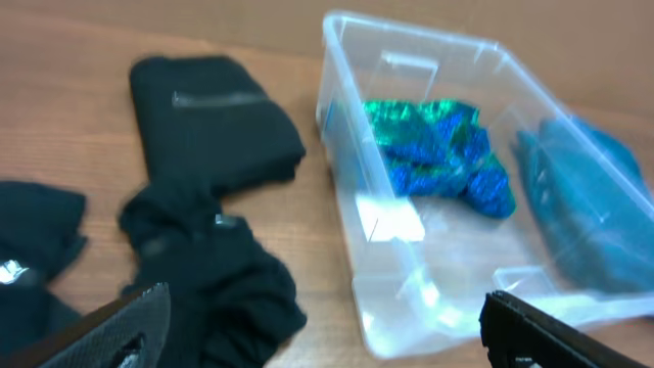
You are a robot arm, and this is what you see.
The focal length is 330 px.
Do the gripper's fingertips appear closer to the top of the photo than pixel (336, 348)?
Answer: Yes
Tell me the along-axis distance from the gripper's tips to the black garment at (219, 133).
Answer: 10.6 inches
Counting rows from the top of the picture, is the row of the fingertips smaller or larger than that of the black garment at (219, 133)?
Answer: Larger
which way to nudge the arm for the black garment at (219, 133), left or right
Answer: Left
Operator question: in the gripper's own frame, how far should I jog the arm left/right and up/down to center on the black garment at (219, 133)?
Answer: 4.6 inches to the left, then 1.3 inches down
